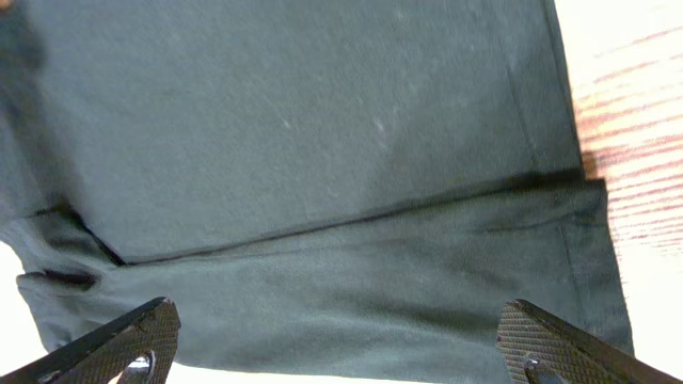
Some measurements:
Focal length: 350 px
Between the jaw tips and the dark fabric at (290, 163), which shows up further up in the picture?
The dark fabric at (290, 163).

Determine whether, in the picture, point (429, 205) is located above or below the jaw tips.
Above.

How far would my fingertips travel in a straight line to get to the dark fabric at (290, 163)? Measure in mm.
137 mm.

